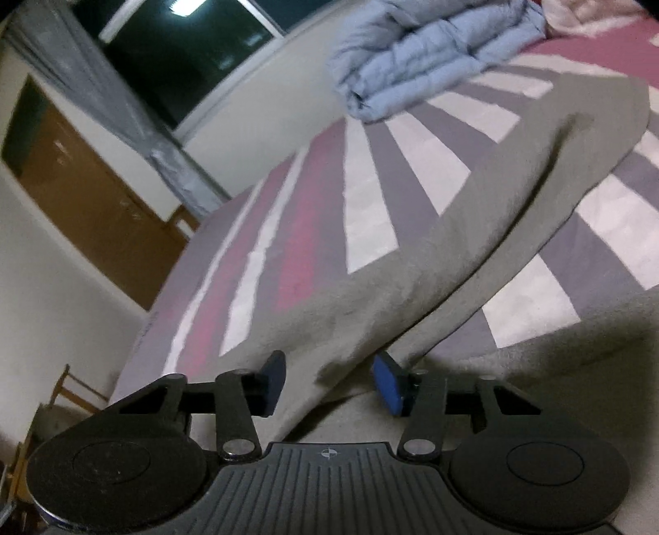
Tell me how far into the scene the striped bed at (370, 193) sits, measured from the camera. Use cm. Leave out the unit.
39.1
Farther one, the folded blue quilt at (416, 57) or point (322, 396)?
folded blue quilt at (416, 57)
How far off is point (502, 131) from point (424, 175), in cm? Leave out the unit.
11.4
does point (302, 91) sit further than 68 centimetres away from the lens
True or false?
true
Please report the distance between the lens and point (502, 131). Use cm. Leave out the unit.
28.7
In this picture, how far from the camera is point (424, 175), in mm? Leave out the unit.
335
